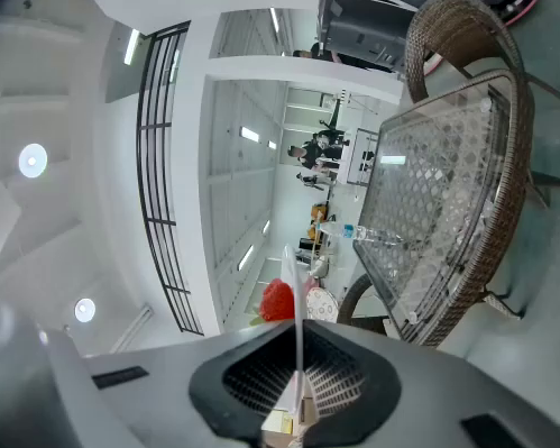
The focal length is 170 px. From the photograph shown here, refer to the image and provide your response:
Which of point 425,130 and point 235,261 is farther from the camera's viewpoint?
point 235,261

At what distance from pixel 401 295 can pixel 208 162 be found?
291.8 cm

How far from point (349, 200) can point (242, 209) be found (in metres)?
2.625

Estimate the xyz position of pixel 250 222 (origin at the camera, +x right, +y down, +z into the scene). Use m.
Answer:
(-0.863, -0.035, 5.018)

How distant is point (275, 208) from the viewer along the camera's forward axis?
6163mm

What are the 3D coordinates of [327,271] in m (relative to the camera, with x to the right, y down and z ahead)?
(1.363, 1.382, 4.702)

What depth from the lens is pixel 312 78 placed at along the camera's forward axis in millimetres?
1524

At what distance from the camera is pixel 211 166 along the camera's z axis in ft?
8.857

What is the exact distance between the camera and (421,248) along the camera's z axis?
0.325 m

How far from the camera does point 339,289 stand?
10.824 feet

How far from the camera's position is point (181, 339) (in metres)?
3.112

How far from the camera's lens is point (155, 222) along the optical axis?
98.81 inches

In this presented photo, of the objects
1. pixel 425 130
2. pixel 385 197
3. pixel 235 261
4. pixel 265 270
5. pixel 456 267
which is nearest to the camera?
pixel 456 267

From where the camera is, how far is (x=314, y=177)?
18.168 ft

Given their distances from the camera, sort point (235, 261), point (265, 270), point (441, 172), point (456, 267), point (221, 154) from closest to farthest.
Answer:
1. point (456, 267)
2. point (441, 172)
3. point (221, 154)
4. point (235, 261)
5. point (265, 270)

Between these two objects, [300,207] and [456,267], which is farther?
[300,207]

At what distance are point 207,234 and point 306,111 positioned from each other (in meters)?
5.160

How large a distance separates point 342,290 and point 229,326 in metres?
2.864

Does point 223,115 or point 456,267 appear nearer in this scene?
point 456,267

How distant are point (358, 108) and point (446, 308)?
4.404 meters

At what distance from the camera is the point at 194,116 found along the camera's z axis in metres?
1.773

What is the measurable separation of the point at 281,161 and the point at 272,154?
419mm

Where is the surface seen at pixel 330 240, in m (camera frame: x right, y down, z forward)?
(1.541, 0.515, 5.012)
